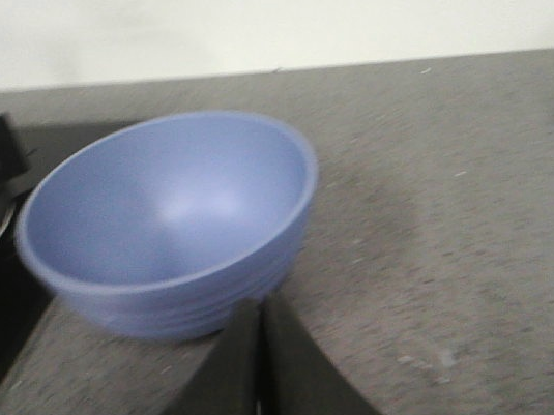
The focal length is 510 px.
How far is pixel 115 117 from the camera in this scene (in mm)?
492

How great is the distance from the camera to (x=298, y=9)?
0.507 meters

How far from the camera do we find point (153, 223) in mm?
326

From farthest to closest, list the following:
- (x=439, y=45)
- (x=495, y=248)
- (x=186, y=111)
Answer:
(x=439, y=45) > (x=186, y=111) > (x=495, y=248)

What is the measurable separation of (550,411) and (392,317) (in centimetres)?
7.8

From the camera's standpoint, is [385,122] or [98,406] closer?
[98,406]

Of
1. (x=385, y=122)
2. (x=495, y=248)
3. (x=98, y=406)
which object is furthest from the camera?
(x=385, y=122)

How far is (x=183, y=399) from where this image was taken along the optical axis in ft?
0.244

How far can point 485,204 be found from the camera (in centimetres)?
32.9

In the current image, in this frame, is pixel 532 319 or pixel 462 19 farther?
pixel 462 19

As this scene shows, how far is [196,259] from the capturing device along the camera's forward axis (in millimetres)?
310

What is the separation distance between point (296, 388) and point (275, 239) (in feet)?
0.461

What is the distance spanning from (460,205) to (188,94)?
29.8cm

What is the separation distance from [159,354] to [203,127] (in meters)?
0.138

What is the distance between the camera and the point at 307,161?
0.853 feet

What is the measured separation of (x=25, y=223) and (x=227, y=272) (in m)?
0.108

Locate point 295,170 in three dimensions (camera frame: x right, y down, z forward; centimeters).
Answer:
(1.0, -2.1, 27.9)

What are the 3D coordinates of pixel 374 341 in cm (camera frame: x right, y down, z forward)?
(4.9, 6.7, 25.8)

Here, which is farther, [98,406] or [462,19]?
[462,19]

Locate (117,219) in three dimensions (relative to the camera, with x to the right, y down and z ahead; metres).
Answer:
(-0.099, 0.008, 0.313)

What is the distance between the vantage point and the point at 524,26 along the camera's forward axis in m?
0.513

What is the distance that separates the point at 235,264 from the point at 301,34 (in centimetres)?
37.6

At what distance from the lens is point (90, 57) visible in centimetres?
54.5
